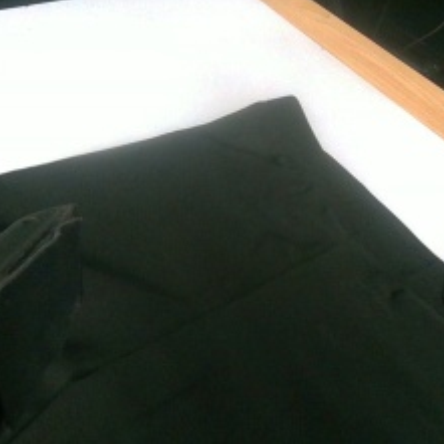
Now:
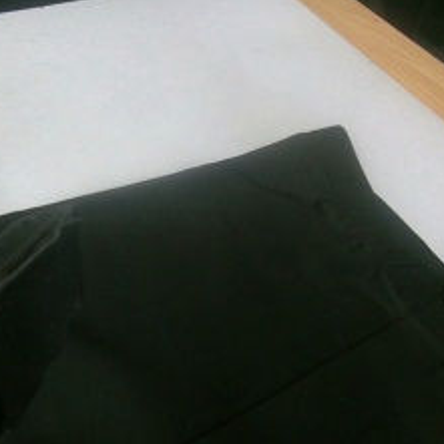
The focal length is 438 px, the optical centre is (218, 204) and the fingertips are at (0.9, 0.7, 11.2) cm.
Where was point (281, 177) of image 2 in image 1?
[243, 137]
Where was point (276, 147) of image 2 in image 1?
[238, 114]
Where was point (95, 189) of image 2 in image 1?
[83, 151]
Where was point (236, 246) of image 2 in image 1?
[207, 191]
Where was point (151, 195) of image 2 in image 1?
[134, 156]
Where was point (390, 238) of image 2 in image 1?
[336, 182]
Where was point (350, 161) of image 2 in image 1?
[302, 124]
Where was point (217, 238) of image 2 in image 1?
[191, 185]
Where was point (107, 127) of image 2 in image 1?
[91, 102]
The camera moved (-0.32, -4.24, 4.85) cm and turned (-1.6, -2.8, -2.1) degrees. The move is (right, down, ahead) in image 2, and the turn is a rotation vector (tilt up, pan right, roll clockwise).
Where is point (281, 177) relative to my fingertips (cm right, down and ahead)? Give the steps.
In image 1: (243, 137)
Lens distortion: small
With the camera's turn undone = (243, 137) rotated by (1.6, 2.8, 2.1) degrees = (267, 125)
Shift in y = 125 - 177 = -52 px
Pixels from centre = 125 - 204 = -79 px
Depth = (focal length × move down - pixels from centre × move ahead) / shift = (438 × (-4.24) - (-79) × 4.85) / (-52) = (-1857.12 - (-383.15)) / (-52) = -1473.97 / (-52) = 28.3 cm
Right of the camera = (x - centre x) × depth / focal length = (281 - 218) × 28.3 / 438 = 4.1 cm
Down from the camera = (y - centre y) × depth / focal length = (177 - 204) × 28.3 / 438 = -1.7 cm
Offset = (right, down, depth) - fingertips = (4.1, -1.7, 28.3) - (0.9, 0.7, 11.2) = (3.2, -2.4, 17.1) cm
Between the fingers? no
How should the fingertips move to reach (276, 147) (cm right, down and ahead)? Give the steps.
In image 1: (238, 114)
Lens distortion: small
With the camera's turn undone = (238, 114) rotated by (1.6, 2.8, 2.1) degrees = (263, 102)
Shift in y = 102 - 147 = -45 px
Pixels from centre = 102 - 204 = -102 px
Depth = (focal length × move down - pixels from centre × move ahead) / shift = (438 × (-4.24) - (-102) × 4.85) / (-45) = (-1857.12 - (-494.7)) / (-45) = -1362.42 / (-45) = 30.3 cm
Right of the camera = (x - centre x) × depth / focal length = (276 - 218) × 30.3 / 438 = 4.0 cm
Down from the camera = (y - centre y) × depth / focal length = (147 - 204) × 30.3 / 438 = -3.9 cm
Offset = (right, down, depth) - fingertips = (4.0, -3.9, 30.3) - (0.9, 0.7, 11.2) = (3.1, -4.6, 19.1) cm
Between the fingers? no
